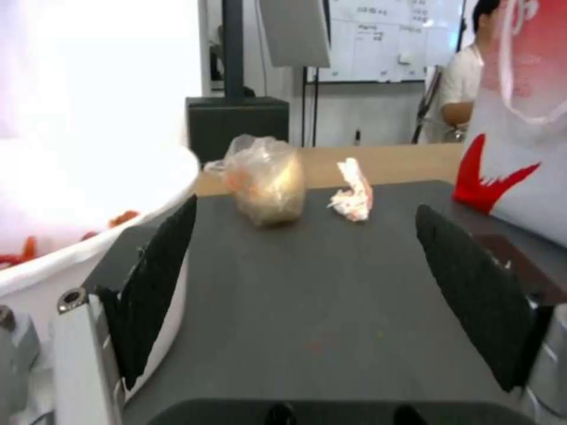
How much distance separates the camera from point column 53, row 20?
The distance from the camera to point column 53, row 20 is 58.2 centimeters.
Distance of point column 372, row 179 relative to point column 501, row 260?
The distance from point column 501, row 260 to point column 372, row 179 is 45.8 centimeters.
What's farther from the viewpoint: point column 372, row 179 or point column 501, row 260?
From the camera's viewpoint, the farther of point column 372, row 179 and point column 501, row 260 is point column 372, row 179.
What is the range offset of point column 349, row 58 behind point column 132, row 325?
The depth of point column 349, row 58 exceeds that of point column 132, row 325 by 270.1 centimeters.
